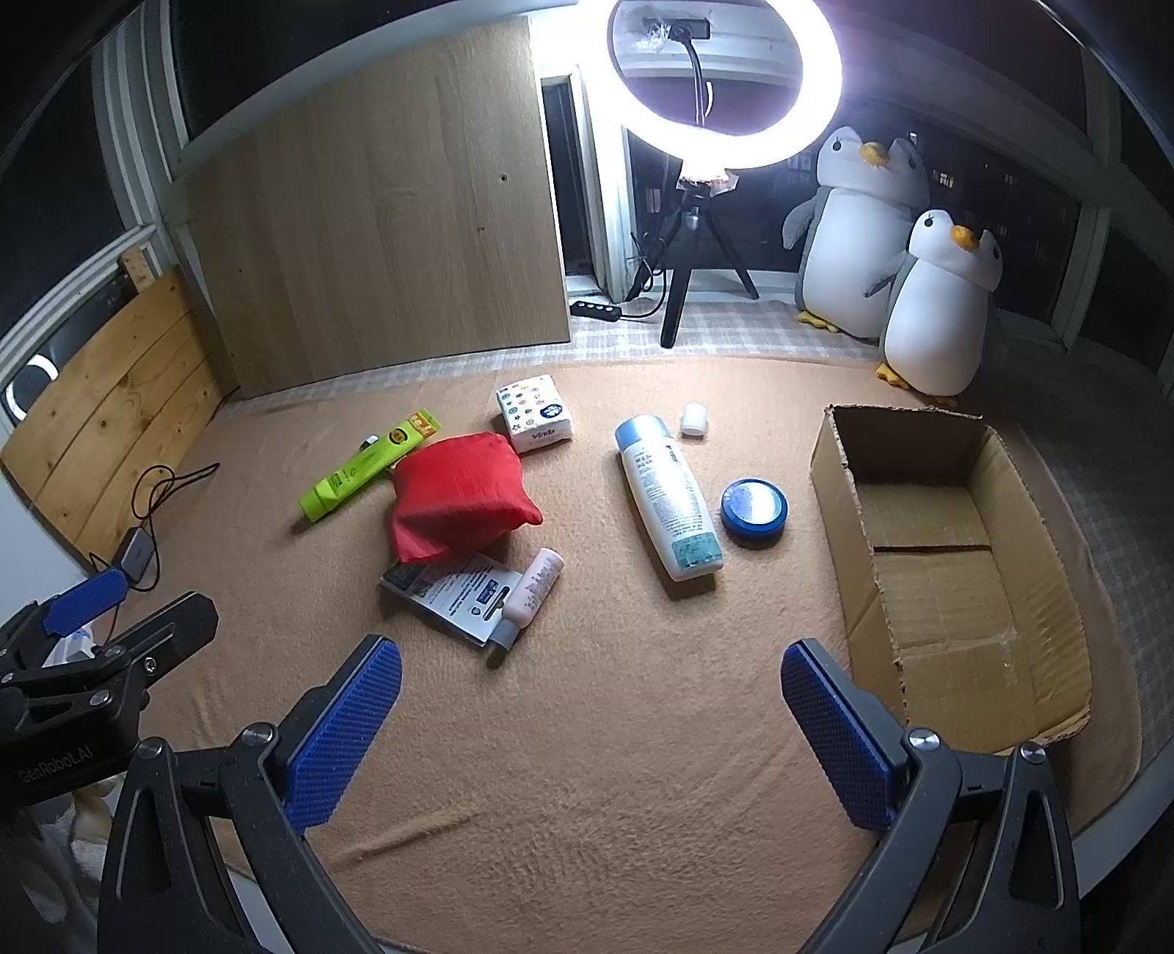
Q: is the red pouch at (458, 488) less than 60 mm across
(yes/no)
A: No
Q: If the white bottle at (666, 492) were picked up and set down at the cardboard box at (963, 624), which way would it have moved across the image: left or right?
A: Right
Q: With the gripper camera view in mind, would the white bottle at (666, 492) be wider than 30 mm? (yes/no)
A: Yes
